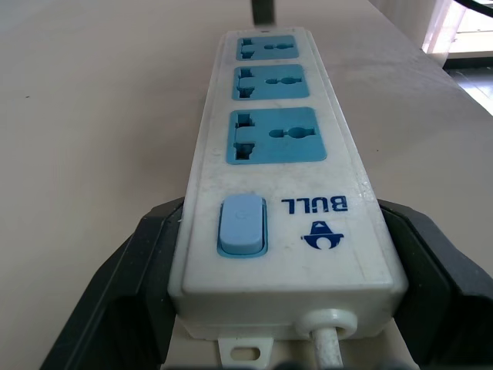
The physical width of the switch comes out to 1.2 centimeters.
